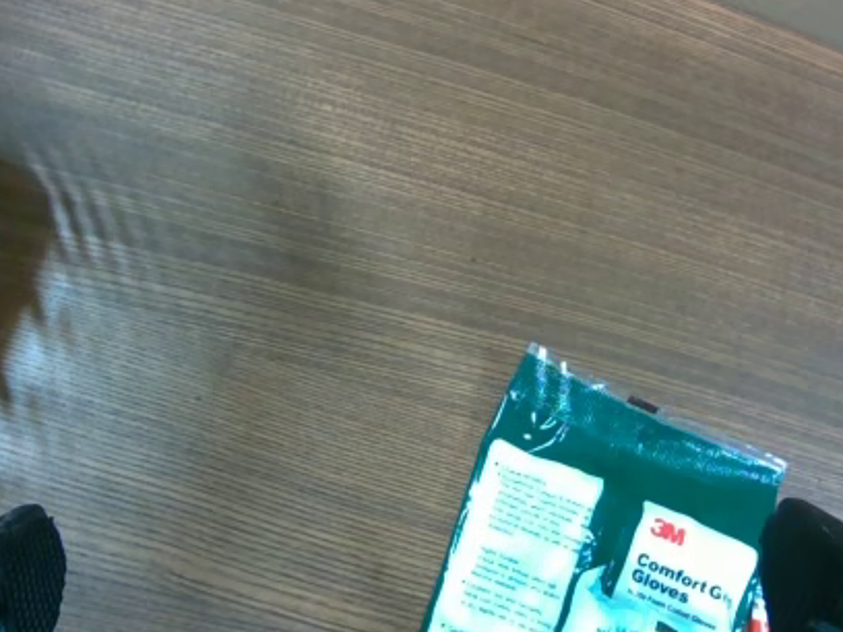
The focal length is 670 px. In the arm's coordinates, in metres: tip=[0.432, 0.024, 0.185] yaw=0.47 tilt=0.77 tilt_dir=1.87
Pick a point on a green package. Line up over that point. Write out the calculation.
Green package: pixel (598, 575)
Spot straight below the gripper: (331, 522)
Gap right in the image ~ 0.112 m
Gap up in the image ~ -0.021 m
Image right, in the arm's axes = (cos(yaw), sin(yaw)) = (cos(0.47), sin(0.47)) = (0.892, 0.453)
Image up, in the arm's axes = (-sin(yaw), cos(yaw)) = (-0.453, 0.892)
Move = gap right * image right + gap up * image up = 0.112 * (0.892, 0.453) + (-0.021) * (-0.453, 0.892) = (0.109, 0.032) m
New position = tip + move = (0.432, 0.024) + (0.109, 0.032) = (0.541, 0.056) m
Distance to move = sqrt(0.109**2 + 0.032**2) = 0.114 m
Lined up before moving (within 0.02 m)? 0.114 >= 0.02, so no
